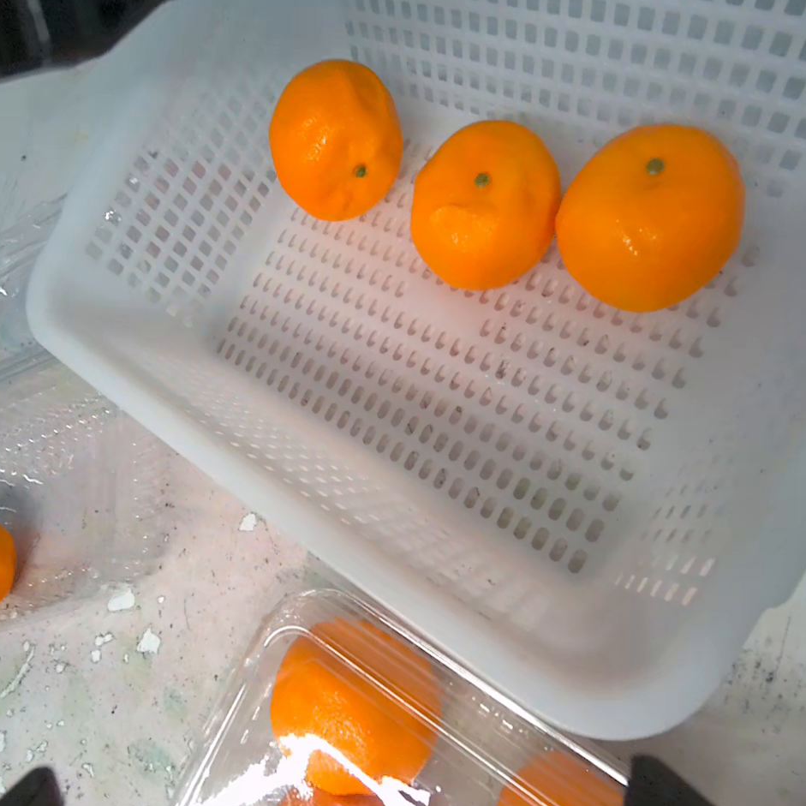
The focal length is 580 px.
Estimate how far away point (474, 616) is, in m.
0.211
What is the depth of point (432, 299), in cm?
34.1
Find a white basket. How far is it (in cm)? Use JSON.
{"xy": [575, 475], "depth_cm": 29.2}
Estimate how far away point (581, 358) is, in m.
0.300
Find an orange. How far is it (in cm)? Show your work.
Position in the image: (335, 126)
Edges: (272, 155), (399, 125)
Apparent size = √((399 - 272)² + (155 - 125)²) = 130 px
Real size ≈ 7.2 cm
Depth = focal length × real size / apparent size = 580 × 7.2 / 130 = 32.1 cm
